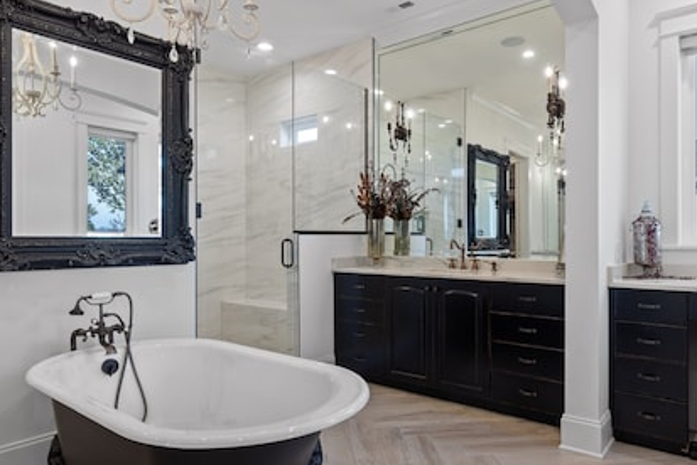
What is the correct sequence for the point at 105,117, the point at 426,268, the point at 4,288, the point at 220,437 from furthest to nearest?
the point at 426,268, the point at 105,117, the point at 4,288, the point at 220,437

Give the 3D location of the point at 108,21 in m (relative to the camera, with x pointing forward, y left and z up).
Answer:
(2.82, 1.27, 1.13)

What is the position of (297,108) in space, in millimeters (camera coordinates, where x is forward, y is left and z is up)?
(5065, 485, 1208)

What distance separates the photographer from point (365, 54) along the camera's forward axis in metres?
4.53

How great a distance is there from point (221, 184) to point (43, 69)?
110 inches

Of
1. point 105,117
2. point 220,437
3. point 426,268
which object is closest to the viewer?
point 220,437

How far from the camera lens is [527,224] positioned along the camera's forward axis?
3655mm

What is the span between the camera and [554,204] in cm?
352

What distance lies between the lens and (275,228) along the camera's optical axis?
5.25m

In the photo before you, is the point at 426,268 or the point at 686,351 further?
the point at 426,268

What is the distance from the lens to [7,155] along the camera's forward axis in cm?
245

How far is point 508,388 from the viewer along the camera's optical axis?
10.5 ft

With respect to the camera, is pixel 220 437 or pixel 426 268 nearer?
pixel 220 437

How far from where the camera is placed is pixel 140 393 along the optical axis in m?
2.51

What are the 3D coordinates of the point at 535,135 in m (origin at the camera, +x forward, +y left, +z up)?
(3.63, -1.35, 0.69)

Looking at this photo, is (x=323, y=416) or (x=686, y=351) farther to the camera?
(x=686, y=351)

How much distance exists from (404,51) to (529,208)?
1740 mm

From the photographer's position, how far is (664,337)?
102 inches

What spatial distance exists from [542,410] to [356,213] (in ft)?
7.54

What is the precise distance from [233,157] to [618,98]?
3.77 m

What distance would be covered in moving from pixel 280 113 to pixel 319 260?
69.6 inches

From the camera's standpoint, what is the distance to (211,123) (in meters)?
5.31

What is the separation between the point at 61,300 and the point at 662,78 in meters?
3.60
